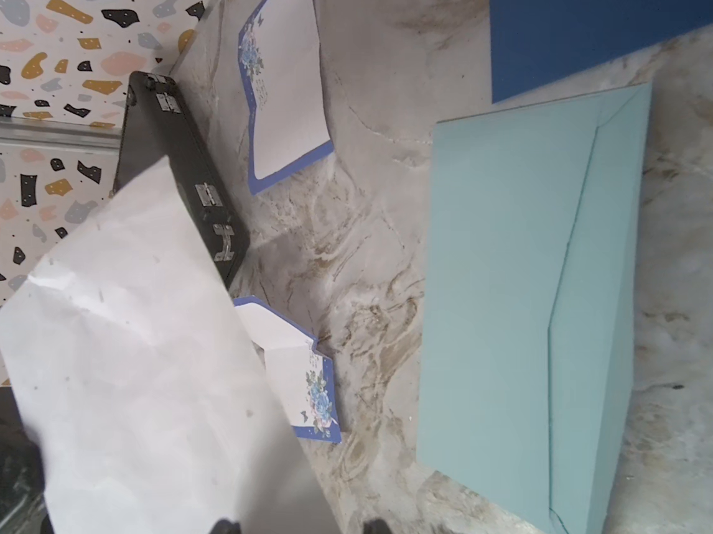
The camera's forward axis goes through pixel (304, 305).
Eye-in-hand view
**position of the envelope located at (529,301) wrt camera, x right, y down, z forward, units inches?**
5.0, 0.0, 9.3

